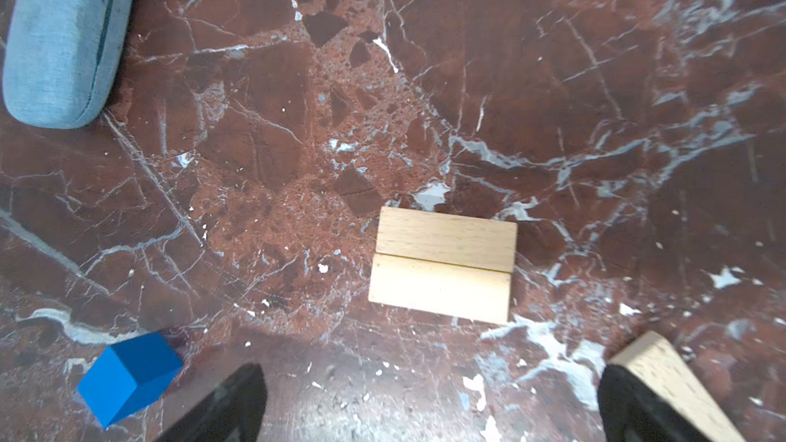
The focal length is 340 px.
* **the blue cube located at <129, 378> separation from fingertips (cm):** 20
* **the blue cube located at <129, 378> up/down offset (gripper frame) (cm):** down 9
